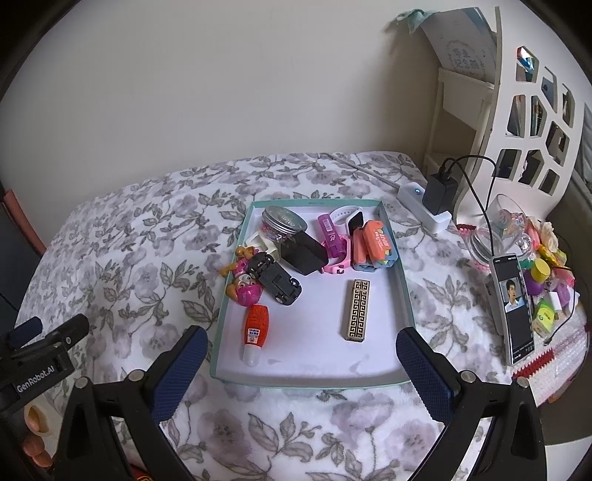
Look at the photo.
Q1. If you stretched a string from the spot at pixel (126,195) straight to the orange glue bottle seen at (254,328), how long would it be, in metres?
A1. 0.64 metres

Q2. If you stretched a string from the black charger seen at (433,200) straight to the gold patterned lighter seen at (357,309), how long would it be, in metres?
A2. 0.24 metres

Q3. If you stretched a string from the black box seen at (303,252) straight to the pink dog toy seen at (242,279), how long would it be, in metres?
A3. 0.08 metres

